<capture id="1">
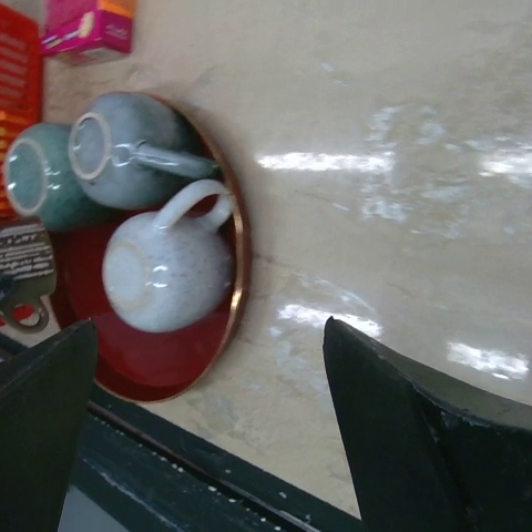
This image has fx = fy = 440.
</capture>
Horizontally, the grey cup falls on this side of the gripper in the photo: left
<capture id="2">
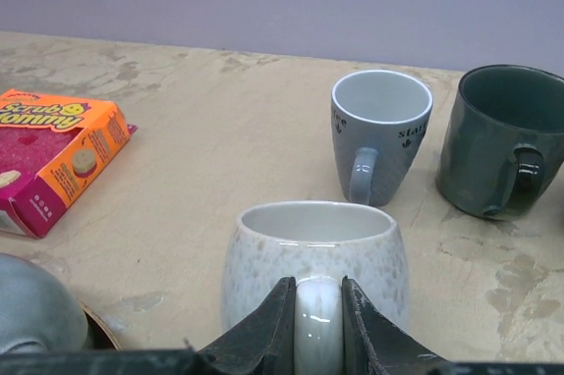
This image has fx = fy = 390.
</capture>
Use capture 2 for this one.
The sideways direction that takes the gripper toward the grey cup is right.
